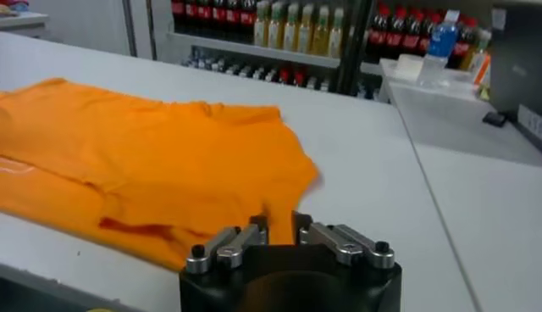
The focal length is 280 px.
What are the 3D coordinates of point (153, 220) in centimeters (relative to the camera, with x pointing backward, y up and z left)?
(-28.3, -6.2, 12.2)

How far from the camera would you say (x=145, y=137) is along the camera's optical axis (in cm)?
42.5

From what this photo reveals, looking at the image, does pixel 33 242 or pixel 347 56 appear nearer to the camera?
pixel 33 242

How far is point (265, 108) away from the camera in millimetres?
521

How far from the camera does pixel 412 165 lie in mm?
445

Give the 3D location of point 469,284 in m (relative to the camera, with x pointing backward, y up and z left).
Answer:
(-0.270, -0.121, -0.190)

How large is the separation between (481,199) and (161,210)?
42.0 centimetres

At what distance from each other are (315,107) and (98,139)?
405 mm

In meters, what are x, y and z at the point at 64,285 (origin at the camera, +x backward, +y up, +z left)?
(-0.226, -0.102, 0.170)

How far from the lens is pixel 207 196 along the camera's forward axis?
0.33 metres

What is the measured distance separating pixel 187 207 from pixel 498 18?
0.80 m

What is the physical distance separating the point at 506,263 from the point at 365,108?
408 mm

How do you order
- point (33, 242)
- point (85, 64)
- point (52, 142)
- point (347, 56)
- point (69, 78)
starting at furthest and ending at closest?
1. point (347, 56)
2. point (85, 64)
3. point (69, 78)
4. point (52, 142)
5. point (33, 242)

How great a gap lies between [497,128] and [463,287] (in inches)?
20.47

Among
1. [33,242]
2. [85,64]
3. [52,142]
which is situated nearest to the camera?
[33,242]

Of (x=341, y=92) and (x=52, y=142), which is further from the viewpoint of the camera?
(x=341, y=92)

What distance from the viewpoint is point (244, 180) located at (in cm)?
36.3

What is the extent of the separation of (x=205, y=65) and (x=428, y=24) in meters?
1.07

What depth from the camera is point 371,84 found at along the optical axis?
1.50 meters

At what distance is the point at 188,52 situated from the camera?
170.8 cm

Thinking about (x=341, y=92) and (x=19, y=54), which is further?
(x=341, y=92)

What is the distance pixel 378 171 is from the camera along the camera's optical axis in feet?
1.38

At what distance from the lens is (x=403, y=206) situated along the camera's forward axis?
1.172 ft
